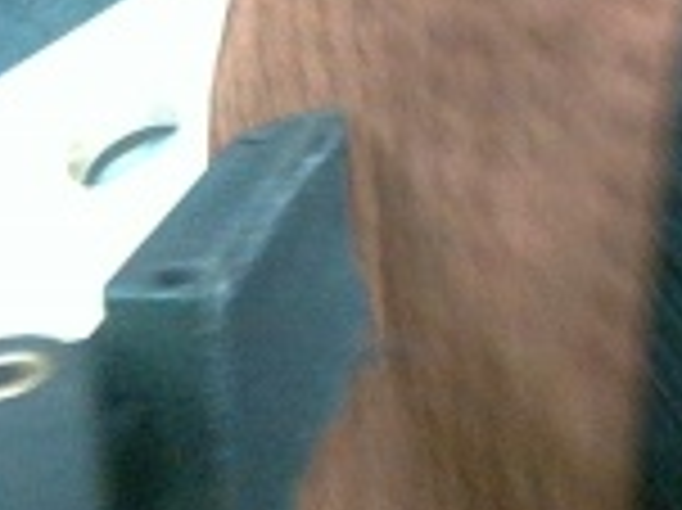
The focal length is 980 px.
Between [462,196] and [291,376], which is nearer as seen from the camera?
[291,376]

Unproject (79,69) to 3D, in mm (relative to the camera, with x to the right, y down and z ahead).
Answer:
(-112, -82, 456)

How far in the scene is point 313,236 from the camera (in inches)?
3.52

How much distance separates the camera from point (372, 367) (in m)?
0.107

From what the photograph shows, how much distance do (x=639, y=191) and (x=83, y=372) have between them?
0.158 feet

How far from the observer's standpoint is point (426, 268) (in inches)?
3.68

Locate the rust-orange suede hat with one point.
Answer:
(494, 60)

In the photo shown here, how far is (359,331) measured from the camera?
10.3 centimetres

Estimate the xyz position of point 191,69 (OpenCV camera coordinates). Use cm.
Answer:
(-6.1, -7.9, 43.3)

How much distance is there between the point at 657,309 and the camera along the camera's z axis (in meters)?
0.088

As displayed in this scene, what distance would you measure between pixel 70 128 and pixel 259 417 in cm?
37.3

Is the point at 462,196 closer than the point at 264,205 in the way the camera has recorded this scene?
No

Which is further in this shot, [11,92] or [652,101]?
[11,92]

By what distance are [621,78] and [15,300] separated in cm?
32.7

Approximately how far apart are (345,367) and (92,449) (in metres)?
0.034

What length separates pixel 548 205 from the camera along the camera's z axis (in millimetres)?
96

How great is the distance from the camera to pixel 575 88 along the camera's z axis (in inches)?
3.61

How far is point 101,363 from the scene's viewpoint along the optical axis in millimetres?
77
